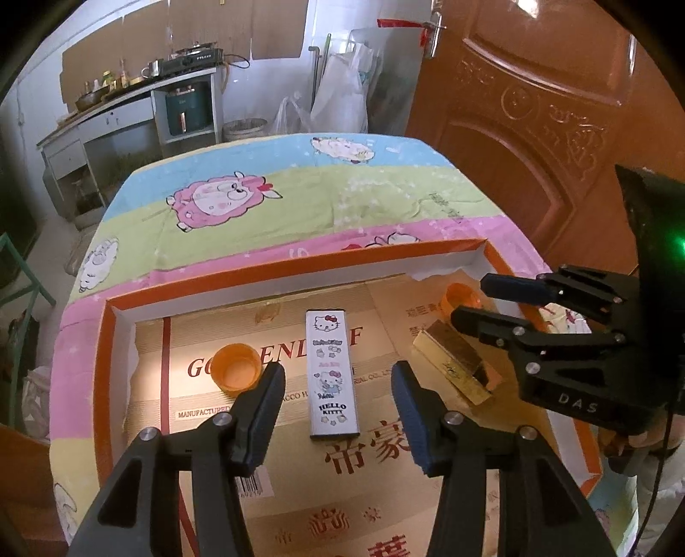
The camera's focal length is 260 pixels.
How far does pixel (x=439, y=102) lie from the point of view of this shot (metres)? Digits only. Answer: 0.600
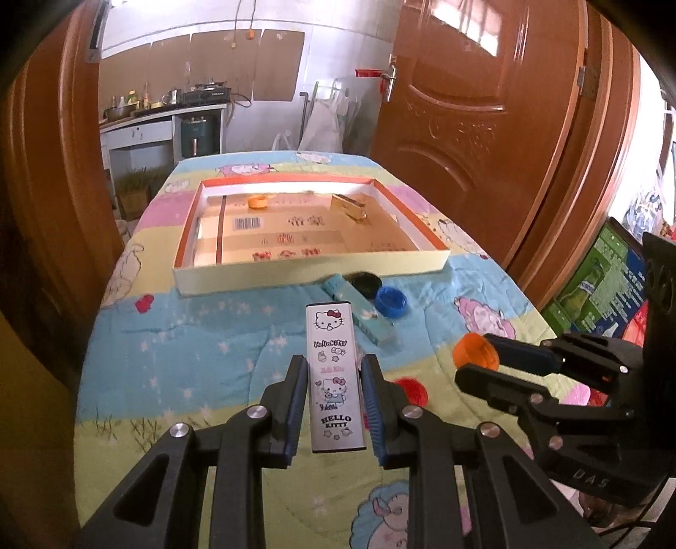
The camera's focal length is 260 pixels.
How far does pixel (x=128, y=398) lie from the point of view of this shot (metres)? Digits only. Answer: 0.133
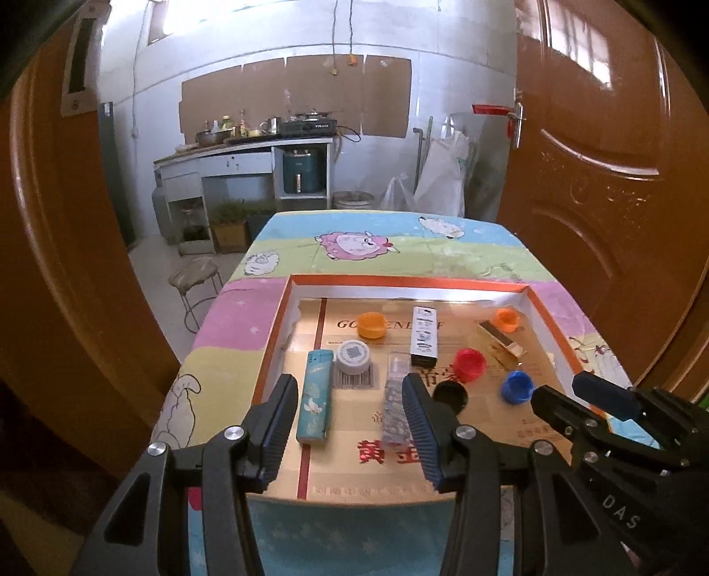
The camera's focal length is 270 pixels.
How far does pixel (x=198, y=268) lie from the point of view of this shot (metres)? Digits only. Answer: 1.098
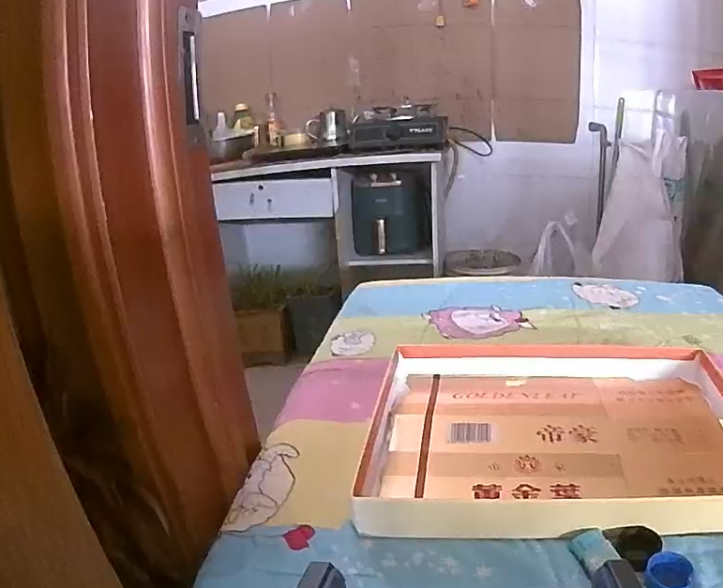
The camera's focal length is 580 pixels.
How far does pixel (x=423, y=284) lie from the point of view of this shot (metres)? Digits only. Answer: 0.833
